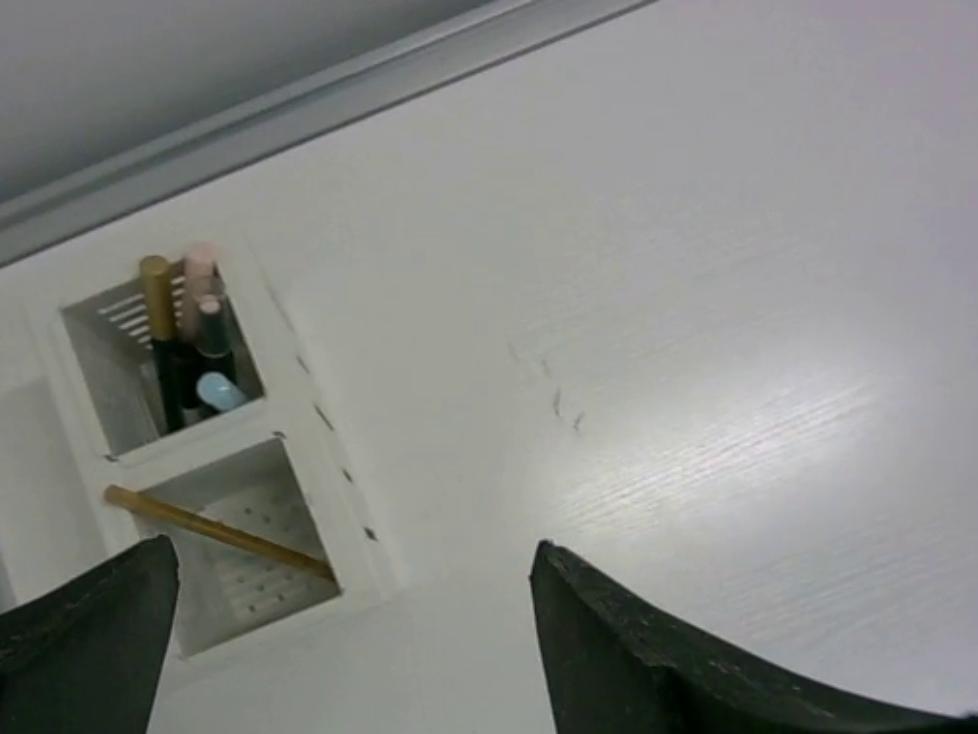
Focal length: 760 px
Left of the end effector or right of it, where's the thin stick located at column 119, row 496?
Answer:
My answer: left.
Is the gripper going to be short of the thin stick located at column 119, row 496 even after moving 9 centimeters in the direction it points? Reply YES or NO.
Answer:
YES
